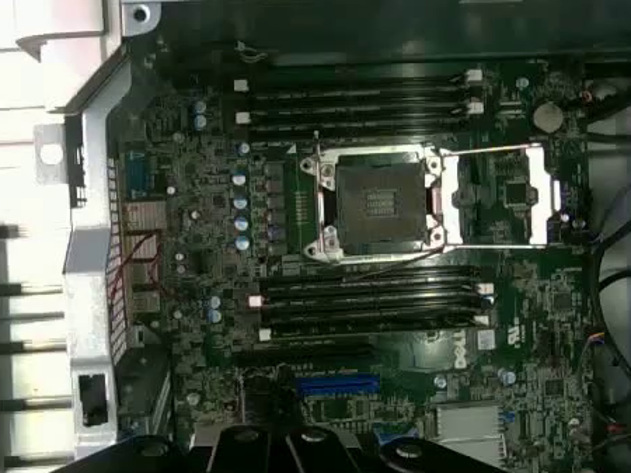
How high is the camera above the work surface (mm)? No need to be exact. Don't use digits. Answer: Three hundred seventy-five millimetres
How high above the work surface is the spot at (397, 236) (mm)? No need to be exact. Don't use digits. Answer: Seventeen millimetres
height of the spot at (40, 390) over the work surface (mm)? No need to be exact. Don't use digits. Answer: Zero millimetres
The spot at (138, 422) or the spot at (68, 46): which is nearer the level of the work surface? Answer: The spot at (138, 422)
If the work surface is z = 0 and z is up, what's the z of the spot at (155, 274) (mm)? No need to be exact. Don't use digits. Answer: Thirty-three millimetres
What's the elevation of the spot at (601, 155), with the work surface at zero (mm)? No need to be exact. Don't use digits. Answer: Zero millimetres
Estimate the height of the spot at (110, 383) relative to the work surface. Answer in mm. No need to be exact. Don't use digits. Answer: One hundred sixty-five millimetres
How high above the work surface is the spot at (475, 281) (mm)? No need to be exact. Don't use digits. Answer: Sixteen millimetres
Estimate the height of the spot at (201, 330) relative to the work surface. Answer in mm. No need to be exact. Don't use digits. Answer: Sixteen millimetres
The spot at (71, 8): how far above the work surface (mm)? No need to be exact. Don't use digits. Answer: One hundred sixty-seven millimetres
